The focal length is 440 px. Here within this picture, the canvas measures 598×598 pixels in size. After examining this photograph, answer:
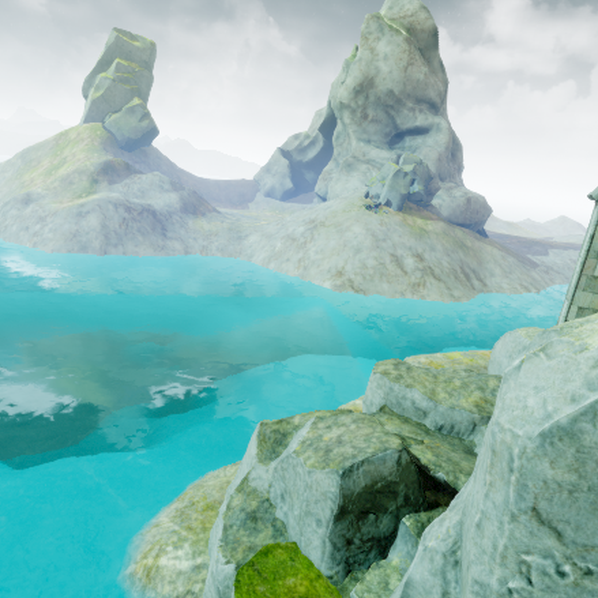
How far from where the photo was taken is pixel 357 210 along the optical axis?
42.9 m

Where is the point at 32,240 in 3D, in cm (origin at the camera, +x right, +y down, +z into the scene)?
(-2426, -527, 3851)

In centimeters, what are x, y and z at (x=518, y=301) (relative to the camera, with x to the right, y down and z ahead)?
(2052, 32, 4210)

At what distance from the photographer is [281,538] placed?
23.1 ft

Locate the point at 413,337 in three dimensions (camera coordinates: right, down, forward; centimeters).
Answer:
(883, 303, 3442)

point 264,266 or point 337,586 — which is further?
point 264,266

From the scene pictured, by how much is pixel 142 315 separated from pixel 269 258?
534 inches

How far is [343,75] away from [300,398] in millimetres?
50881

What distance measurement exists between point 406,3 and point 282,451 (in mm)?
59158

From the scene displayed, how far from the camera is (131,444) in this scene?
1815 cm

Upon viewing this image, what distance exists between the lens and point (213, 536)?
9.65 meters

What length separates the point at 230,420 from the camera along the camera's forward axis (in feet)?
56.9

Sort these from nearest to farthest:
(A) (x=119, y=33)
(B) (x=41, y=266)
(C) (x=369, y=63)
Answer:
(B) (x=41, y=266)
(C) (x=369, y=63)
(A) (x=119, y=33)

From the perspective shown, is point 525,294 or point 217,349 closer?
point 217,349

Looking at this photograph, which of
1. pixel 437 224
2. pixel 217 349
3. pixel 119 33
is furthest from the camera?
pixel 119 33

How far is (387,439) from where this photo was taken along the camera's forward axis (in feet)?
22.7

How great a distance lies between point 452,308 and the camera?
36828 millimetres

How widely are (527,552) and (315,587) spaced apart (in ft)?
11.6

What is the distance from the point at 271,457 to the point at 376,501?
7.09 ft

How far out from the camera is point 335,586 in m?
6.30

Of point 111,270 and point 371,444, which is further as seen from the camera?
point 111,270

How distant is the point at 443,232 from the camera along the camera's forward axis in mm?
44245

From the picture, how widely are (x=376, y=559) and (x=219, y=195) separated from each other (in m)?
68.0
